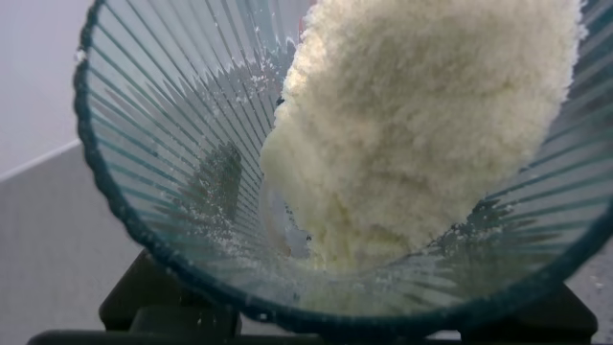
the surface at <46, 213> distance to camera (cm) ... 51.0
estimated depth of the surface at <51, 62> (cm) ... 42.7
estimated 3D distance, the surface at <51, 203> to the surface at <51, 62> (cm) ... 23.2
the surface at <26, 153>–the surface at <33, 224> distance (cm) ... 12.8
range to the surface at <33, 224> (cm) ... 51.6
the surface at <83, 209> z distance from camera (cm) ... 47.3
